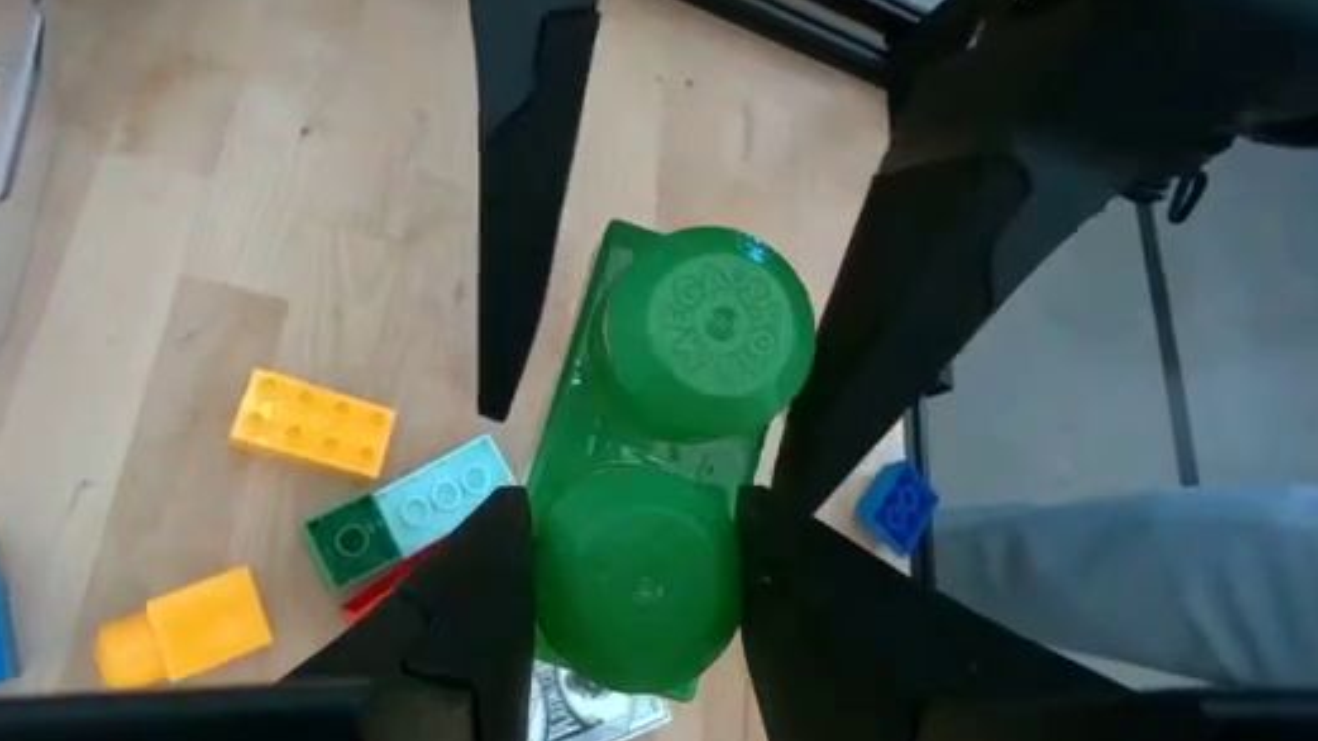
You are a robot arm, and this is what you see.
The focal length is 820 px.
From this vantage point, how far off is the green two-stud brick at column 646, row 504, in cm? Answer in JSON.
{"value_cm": 9.7}

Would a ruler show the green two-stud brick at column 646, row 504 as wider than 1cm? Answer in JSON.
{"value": true}

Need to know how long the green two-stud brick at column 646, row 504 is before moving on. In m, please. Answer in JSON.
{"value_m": 0.057}

